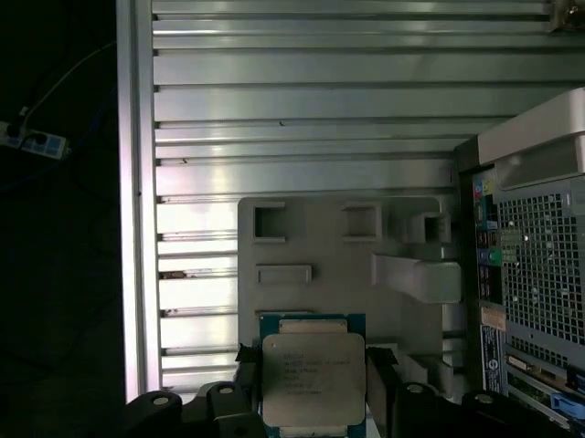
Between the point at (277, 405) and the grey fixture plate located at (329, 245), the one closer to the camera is the point at (277, 405).
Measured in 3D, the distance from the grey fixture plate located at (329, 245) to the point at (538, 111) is 213mm.
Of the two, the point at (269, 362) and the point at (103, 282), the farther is the point at (103, 282).
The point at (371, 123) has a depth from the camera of 400mm.
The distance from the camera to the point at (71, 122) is 1171mm.
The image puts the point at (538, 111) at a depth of 266mm.
